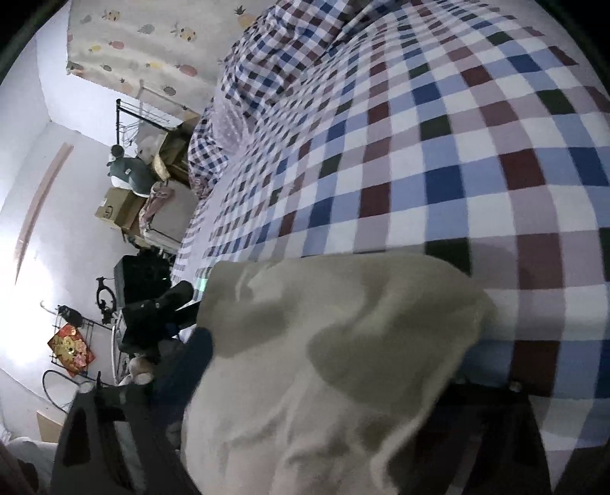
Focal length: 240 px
estimated depth of pixel (213, 138)	29.6 in
estimated depth of pixel (363, 414)	3.1 in
estimated depth of pixel (111, 217)	53.0 in
estimated depth of pixel (119, 131)	46.5 in
estimated depth of pixel (199, 266)	21.1 in
estimated depth of pixel (309, 206)	7.7 in
viewer distance to pixel (171, 176)	52.4 in
Distance (pixel (119, 131), pixel (309, 206))	77.8 in
